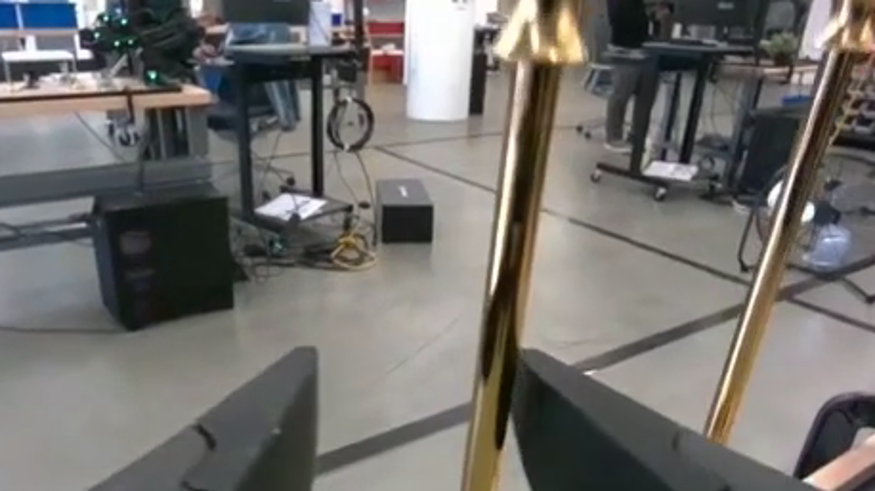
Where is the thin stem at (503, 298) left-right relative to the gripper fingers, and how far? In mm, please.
Right: 11 mm.

